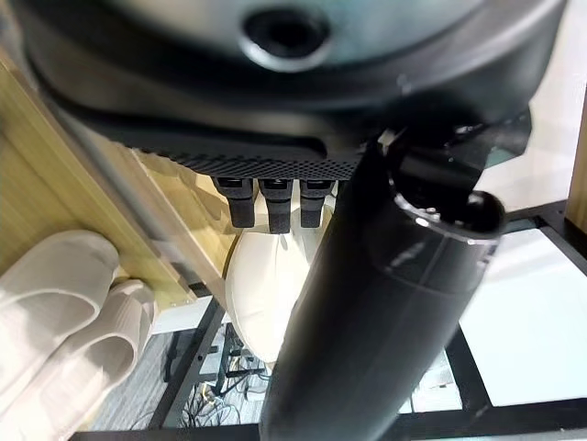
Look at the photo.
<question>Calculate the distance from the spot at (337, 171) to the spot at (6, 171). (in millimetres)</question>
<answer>Around 475 millimetres.</answer>
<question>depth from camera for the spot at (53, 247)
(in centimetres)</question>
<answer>About 36.1 centimetres from the camera.</answer>
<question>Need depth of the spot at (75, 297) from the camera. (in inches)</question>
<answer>About 13.6 inches from the camera.</answer>
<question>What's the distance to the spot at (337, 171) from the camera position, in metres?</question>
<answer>0.079 metres.</answer>
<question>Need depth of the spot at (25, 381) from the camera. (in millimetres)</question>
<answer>302 millimetres.</answer>
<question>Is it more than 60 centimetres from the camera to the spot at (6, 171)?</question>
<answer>No</answer>
